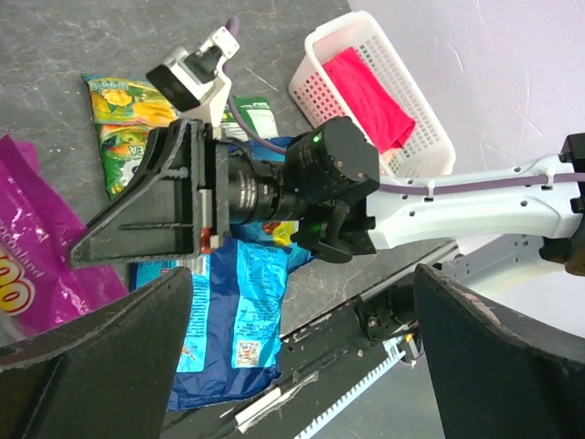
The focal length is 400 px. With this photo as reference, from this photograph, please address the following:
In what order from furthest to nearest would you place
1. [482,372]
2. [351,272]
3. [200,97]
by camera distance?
[351,272], [200,97], [482,372]

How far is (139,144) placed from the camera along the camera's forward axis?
1.511 ft

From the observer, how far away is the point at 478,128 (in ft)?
2.709

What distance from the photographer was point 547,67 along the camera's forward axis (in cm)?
71.8

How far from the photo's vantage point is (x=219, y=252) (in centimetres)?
46.3

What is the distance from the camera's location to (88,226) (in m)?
0.262

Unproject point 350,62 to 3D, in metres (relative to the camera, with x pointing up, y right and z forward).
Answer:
(0.303, 0.112, 0.759)

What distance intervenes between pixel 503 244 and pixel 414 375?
1.092 ft

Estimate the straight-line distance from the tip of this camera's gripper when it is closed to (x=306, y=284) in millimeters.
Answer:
446

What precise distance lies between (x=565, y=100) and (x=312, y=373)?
66.6 centimetres

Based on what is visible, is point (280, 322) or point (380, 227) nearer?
point (380, 227)

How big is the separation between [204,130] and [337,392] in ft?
1.412

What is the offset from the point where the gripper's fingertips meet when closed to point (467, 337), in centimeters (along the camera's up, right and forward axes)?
(-1.0, 4.0, -5.4)

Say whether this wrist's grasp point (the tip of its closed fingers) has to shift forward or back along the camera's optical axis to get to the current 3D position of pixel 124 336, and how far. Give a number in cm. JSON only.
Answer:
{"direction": "back", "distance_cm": 5.6}

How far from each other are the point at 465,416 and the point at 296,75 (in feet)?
2.039

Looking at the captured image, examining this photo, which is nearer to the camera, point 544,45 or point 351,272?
point 351,272

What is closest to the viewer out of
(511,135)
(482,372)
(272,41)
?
(482,372)

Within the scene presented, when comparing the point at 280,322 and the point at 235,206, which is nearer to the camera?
the point at 235,206

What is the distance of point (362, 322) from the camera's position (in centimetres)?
62.6

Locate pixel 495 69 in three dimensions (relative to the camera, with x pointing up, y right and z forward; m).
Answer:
(0.304, 0.411, 0.781)

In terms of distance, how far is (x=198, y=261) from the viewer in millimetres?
443

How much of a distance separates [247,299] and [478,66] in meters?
0.690

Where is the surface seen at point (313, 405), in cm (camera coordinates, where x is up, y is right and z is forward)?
(-25.0, 2.9, 52.7)

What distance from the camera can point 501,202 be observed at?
334 mm

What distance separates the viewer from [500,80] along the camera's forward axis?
778 millimetres

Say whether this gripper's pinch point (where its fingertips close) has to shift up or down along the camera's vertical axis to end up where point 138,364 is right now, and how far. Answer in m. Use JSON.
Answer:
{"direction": "down", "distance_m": 0.018}

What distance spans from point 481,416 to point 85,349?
87 millimetres
